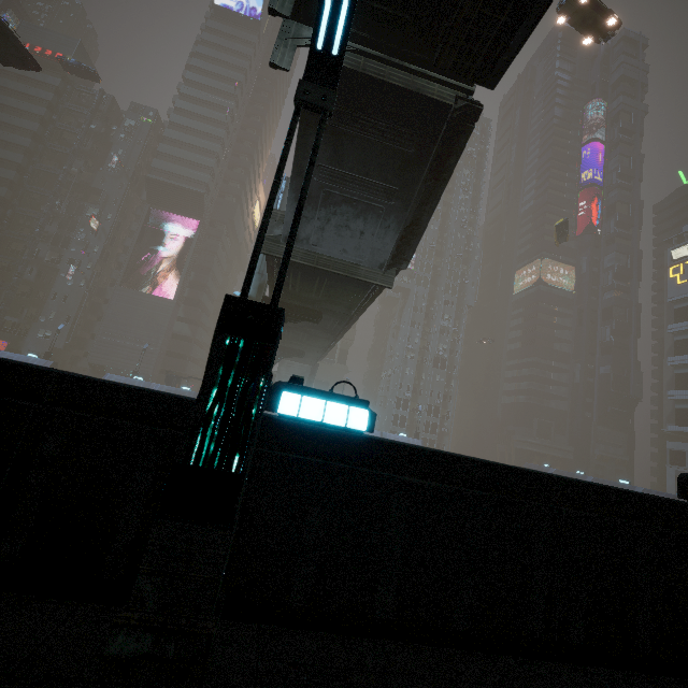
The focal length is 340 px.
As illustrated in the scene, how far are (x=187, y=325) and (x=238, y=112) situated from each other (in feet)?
132

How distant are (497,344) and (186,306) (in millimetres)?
65522

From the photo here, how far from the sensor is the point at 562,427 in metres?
67.9

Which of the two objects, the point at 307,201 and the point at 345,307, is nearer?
the point at 307,201

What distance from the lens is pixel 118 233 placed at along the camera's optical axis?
59.3m

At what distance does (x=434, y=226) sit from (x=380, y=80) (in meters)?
64.9

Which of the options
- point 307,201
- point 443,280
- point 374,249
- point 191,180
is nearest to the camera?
point 307,201

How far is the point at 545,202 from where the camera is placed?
255ft

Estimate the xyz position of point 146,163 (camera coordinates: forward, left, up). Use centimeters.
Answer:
(6128, 3514, 3208)

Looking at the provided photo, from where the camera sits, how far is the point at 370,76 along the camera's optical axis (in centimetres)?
948

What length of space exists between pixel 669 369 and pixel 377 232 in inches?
3044

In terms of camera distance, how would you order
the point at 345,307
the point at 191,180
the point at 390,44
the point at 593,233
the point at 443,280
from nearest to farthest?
the point at 390,44 < the point at 345,307 < the point at 191,180 < the point at 443,280 < the point at 593,233

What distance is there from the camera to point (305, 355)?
119ft

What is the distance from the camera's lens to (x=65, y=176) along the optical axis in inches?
2170

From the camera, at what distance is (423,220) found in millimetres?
12492

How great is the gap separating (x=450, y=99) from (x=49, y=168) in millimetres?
70795

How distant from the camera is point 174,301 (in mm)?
54938

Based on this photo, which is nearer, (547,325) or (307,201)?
(307,201)

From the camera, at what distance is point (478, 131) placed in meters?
76.3

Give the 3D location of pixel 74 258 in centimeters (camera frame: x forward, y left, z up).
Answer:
(5488, 4296, 1363)

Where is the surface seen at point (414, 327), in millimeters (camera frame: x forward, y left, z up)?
(65062, -13317, 3151)

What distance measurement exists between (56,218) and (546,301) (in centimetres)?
9129

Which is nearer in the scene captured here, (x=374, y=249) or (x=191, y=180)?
(x=374, y=249)
